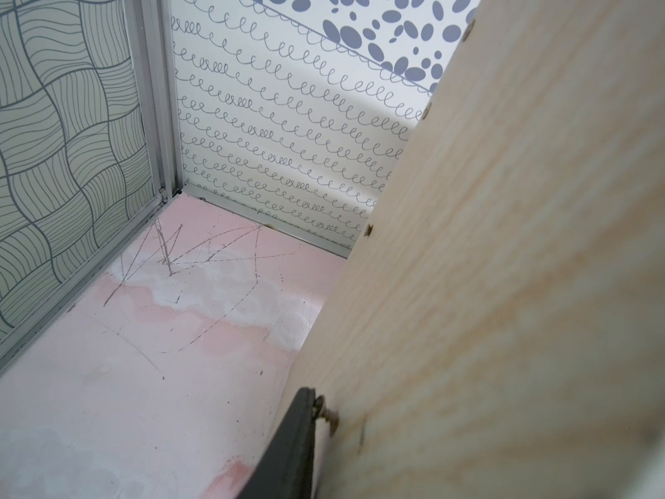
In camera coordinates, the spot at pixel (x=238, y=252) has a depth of 42.0 cm.
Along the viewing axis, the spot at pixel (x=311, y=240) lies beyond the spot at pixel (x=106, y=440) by 22.5 cm.
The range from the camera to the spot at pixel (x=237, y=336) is 34.8 cm.
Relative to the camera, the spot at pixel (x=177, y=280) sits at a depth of 36.9 cm.
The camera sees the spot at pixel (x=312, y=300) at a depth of 40.7 cm.
